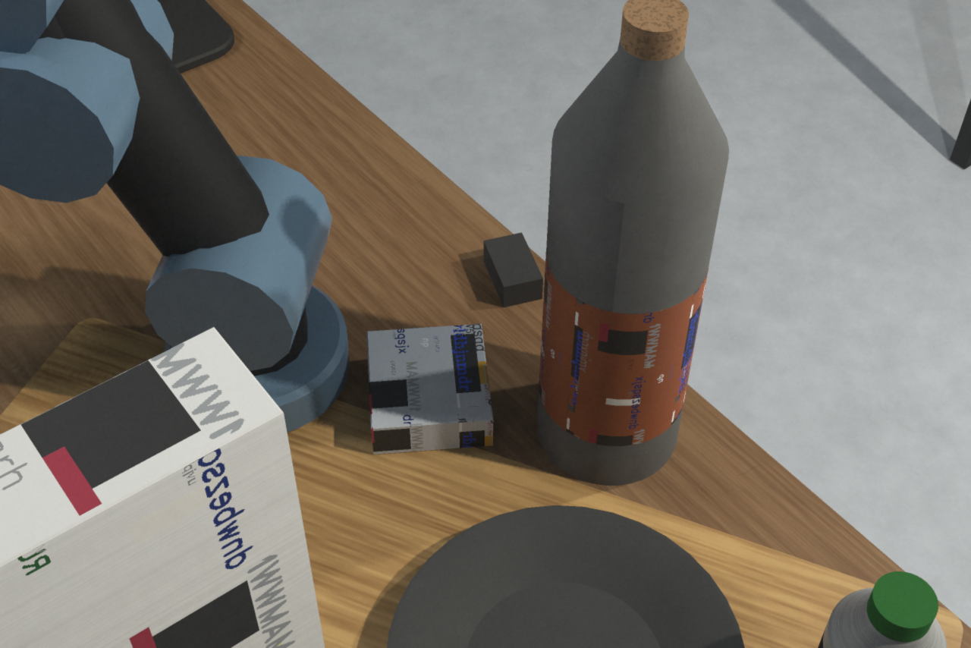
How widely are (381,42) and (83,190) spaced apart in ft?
5.843

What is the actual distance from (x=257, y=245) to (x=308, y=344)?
10.5 cm

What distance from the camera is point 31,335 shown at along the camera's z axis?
894mm

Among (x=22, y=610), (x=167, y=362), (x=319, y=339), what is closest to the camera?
(x=22, y=610)

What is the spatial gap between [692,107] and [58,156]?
314 mm

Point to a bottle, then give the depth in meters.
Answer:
[627, 253], 0.667 meters

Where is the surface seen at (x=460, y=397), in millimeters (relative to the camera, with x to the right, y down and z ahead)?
(-15, 45, 824)

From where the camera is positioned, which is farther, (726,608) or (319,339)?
(319,339)

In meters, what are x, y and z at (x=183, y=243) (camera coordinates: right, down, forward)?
(-0.167, -0.045, 0.744)

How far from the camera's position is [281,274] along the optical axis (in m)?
0.758

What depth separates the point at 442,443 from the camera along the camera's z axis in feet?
2.712

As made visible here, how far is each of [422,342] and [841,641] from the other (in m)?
0.328

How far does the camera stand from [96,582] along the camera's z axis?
0.473m

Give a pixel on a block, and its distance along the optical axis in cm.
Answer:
(513, 269), 90.8 cm

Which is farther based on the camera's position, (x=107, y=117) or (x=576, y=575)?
(x=576, y=575)

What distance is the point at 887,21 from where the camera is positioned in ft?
8.082

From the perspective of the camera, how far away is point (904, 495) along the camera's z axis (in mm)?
1769

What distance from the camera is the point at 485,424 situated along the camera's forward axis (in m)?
0.816

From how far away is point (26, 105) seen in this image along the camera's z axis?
0.650 m
